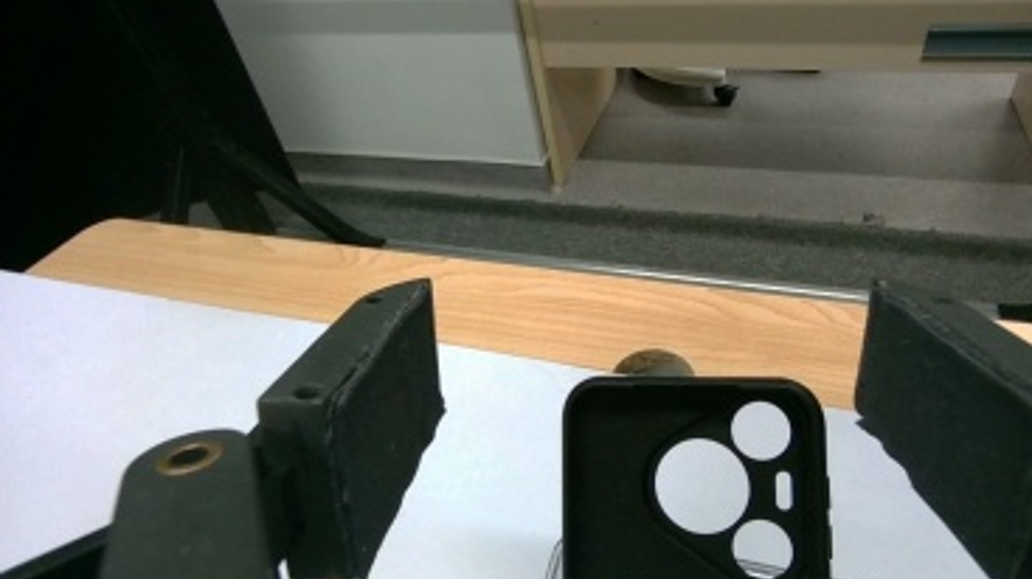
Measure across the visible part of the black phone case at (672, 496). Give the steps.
Real size ≈ 7.9 cm
Edges: (563, 496), (828, 496)
Size in the image = 828 - 563 = 265 px
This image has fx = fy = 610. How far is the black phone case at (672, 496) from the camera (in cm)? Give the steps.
Distance = focal length × real size / size in the image = 610 × 7.9 / 265 = 18.2 cm
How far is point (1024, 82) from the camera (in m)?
1.592
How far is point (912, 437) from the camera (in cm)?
8.7
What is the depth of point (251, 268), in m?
0.485
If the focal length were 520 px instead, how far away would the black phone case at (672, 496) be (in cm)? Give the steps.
Distance = focal length × real size / size in the image = 520 × 7.9 / 265 = 15.5 cm
